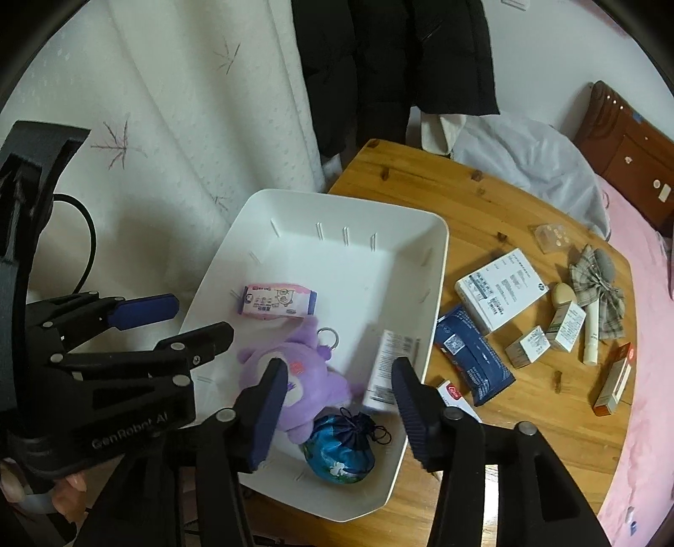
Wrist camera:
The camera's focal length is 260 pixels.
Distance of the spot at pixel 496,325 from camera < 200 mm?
No
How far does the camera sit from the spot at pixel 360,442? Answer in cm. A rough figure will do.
Around 23 cm.
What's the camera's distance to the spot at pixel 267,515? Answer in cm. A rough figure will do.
Maybe 22 cm.
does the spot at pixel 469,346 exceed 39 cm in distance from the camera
No
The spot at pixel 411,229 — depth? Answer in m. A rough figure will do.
Somewhere near 0.29 m.
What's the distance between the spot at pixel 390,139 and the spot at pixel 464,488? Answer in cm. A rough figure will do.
Close to 63 cm.
